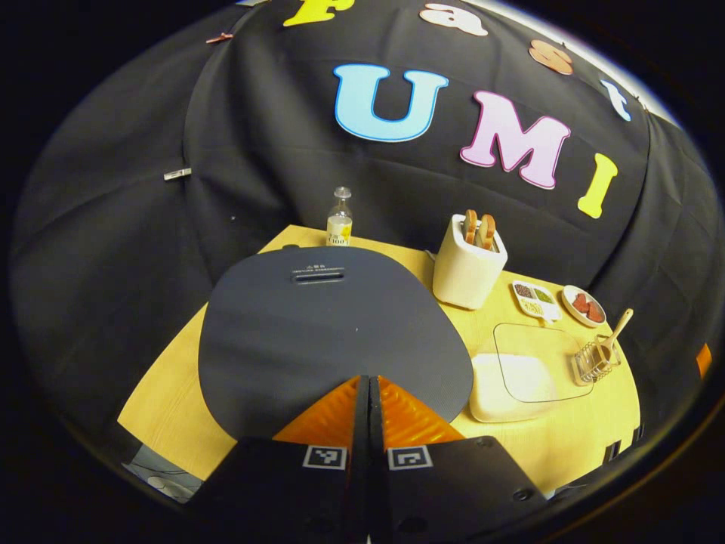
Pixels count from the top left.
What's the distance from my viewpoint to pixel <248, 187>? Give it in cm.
68.6 cm
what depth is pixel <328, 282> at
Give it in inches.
8.6 in
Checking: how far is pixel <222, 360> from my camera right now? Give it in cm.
14.8 cm
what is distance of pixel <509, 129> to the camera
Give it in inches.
19.5 in
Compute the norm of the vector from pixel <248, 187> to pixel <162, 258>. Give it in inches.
15.8 in
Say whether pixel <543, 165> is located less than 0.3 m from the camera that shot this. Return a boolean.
false
